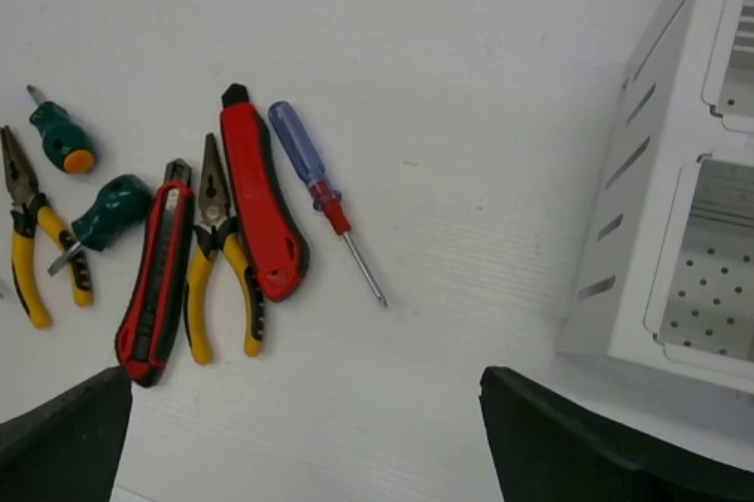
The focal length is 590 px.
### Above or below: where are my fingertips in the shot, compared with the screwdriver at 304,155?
below

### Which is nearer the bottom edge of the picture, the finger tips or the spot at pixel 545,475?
the spot at pixel 545,475

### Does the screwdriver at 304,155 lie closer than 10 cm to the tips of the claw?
no

